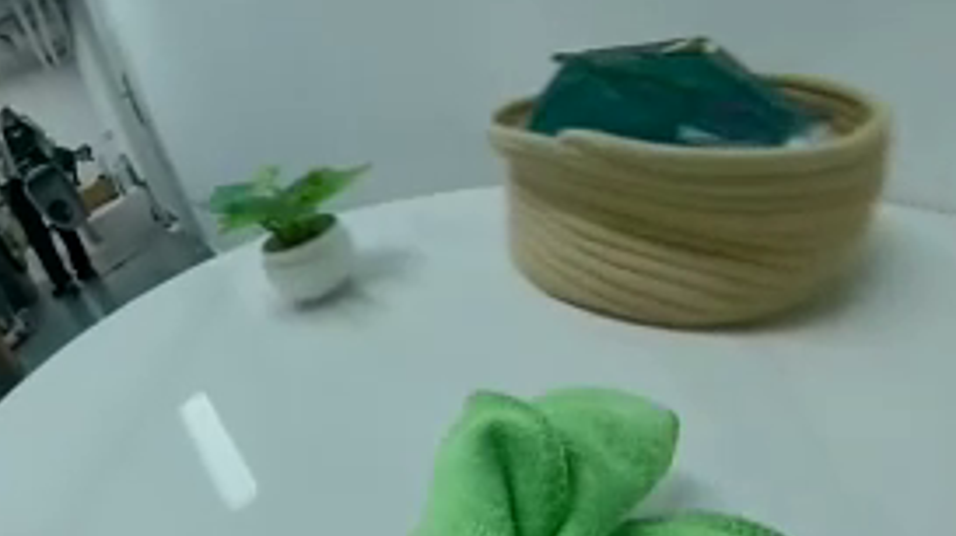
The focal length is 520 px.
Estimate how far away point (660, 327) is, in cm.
24.3
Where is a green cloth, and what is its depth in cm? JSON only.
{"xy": [534, 492], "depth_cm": 11.5}
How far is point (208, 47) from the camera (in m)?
1.143
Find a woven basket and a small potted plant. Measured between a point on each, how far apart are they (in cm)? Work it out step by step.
Woven basket: at (667, 236), depth ~ 21.6 cm
Small potted plant: at (306, 246), depth ~ 31.7 cm
Gap in the image plane ~ 19.1 cm
Depth gap = 31.7 - 21.6 = 10.1 cm
Total distance = sqrt(gap in the image plane**2 + depth gap**2) = sqrt(19.1**2 + 10.1**2) = 21.6 cm
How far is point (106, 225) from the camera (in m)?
3.375
